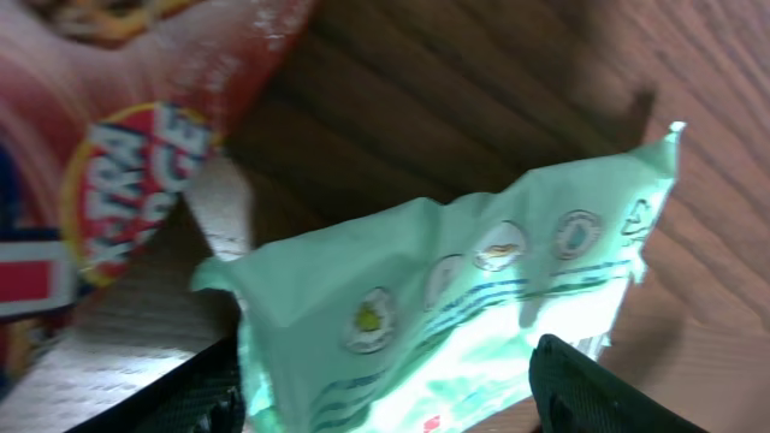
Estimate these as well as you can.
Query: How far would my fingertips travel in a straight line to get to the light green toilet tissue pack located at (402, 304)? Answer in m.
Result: 0.020m
